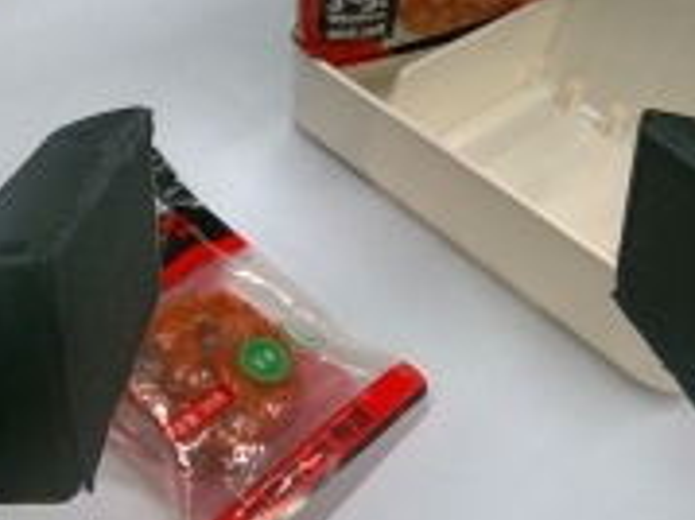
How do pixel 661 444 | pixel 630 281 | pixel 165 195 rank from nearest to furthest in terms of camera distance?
pixel 630 281 → pixel 661 444 → pixel 165 195

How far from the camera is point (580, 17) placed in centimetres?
40.4

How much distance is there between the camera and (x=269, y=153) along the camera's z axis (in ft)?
1.242

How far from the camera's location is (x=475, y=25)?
36.9 centimetres

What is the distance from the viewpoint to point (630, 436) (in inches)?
11.98

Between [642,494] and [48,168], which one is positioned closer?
[48,168]

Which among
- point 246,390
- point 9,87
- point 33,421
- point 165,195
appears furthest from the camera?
point 9,87

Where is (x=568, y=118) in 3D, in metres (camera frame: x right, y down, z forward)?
(0.112, -0.072, 0.423)

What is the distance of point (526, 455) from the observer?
29.2cm

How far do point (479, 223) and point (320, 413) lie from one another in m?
0.100

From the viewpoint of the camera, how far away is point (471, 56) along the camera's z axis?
369mm

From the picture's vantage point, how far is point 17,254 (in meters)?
0.075

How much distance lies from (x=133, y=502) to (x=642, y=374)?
0.182 meters

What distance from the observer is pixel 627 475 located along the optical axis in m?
0.293

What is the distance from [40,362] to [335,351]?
0.750ft

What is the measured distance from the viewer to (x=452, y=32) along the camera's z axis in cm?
36.4

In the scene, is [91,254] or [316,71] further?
[316,71]

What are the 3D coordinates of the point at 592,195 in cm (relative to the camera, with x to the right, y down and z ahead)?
(11.2, -3.0, 38.4)

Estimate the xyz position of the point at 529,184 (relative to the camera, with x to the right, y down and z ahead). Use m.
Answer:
(0.083, -0.035, 0.384)

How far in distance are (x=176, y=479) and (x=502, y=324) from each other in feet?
0.466

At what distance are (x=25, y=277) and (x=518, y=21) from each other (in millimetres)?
349

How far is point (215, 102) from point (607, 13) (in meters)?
0.191

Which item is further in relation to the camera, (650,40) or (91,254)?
(650,40)
